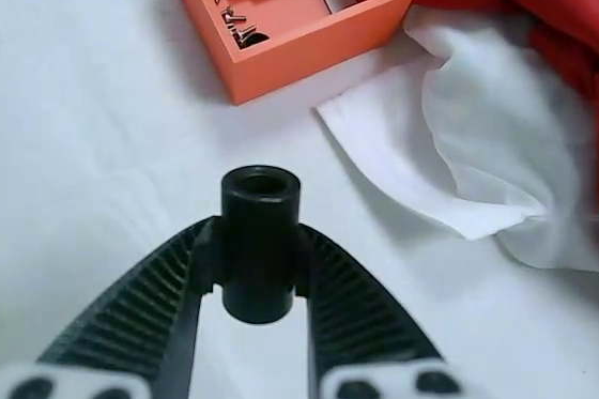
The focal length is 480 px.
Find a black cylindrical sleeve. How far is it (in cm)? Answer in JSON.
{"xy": [261, 203], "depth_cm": 11.9}
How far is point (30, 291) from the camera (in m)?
0.23
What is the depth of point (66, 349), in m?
0.09
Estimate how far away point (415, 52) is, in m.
0.28
